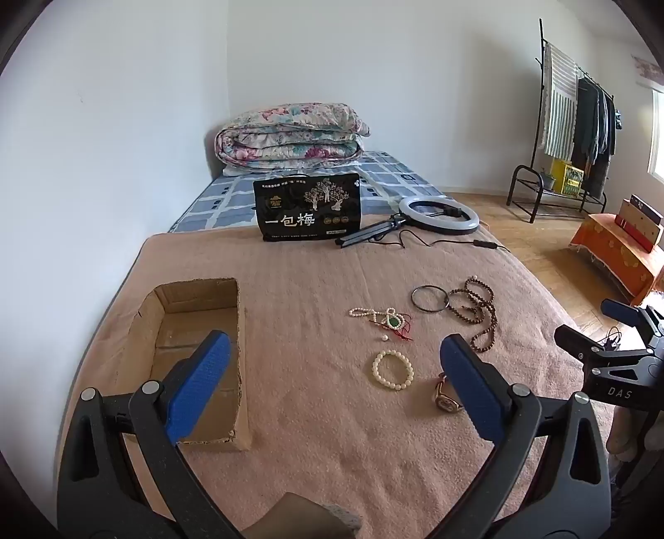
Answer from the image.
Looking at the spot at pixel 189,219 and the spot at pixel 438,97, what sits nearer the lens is the spot at pixel 189,219.
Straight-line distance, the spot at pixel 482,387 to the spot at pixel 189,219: 87.7 cm.
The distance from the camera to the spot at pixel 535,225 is 144.4 cm.
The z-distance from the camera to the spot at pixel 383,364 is 32.8 cm.
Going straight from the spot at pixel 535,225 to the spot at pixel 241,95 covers 221.7 cm.
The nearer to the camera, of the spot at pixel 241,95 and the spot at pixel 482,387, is the spot at pixel 482,387.
